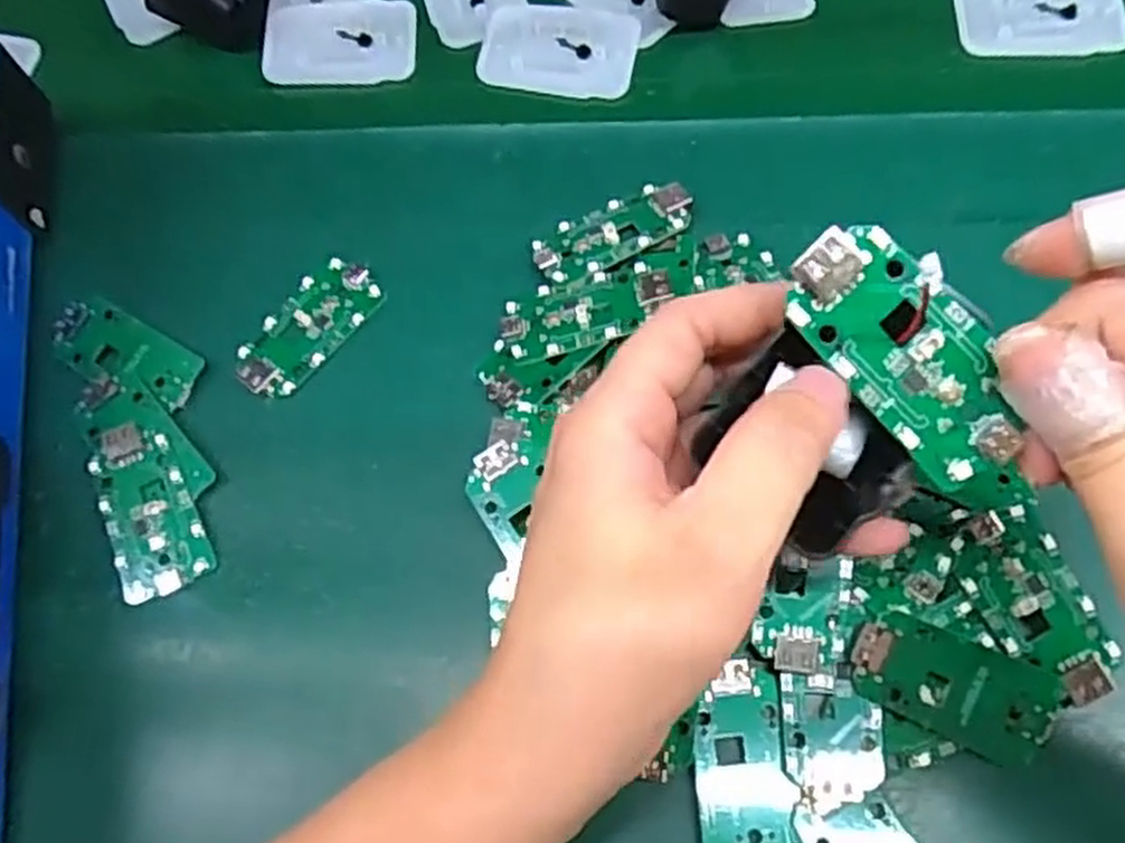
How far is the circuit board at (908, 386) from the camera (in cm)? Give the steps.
Edges: (819, 235), (1030, 497)
True size ≈ 7.6 cm
Apparent size = sqrt((1030 - 819)^2 + (497 - 235)^2) = 336 px
Focal length ≈ 880 px
Depth = focal length * true size / apparent size = 880 * 7.6 / 336 = 19.9 cm
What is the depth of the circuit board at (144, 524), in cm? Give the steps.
Edges: (120, 423), (175, 593)
True size ≈ 6.4 cm
Apparent size = sqrt((175 - 120)^2 + (593 - 423)^2) = 179 px
Depth = focal length * true size / apparent size = 880 * 6.4 / 179 = 31.5 cm
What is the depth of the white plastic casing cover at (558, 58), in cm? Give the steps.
Edges: (482, 41), (635, 62)
True size ≈ 6.9 cm
Apparent size = sqrt((635 - 482)^2 + (62 - 41)^2) = 154 px
Depth = focal length * true size / apparent size = 880 * 6.9 / 154 = 39.4 cm
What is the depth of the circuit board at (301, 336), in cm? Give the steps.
Edges: (247, 388), (368, 267)
True size ≈ 6.7 cm
Apparent size = sqrt((368 - 247)^2 + (388 - 267)^2) = 171 px
Depth = focal length * true size / apparent size = 880 * 6.7 / 171 = 34.5 cm
